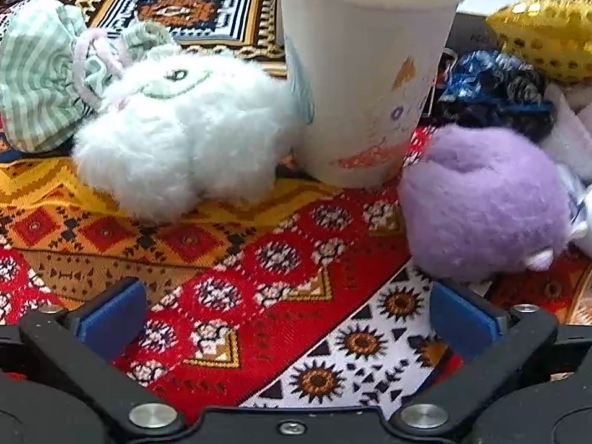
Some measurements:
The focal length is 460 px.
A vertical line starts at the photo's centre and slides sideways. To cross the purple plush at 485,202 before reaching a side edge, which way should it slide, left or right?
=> Right.
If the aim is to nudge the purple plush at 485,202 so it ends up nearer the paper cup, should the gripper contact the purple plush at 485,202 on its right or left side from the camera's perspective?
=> Right.
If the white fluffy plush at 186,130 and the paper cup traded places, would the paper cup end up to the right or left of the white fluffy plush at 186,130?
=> Left.
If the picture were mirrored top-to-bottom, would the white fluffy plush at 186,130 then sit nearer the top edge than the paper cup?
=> Yes.
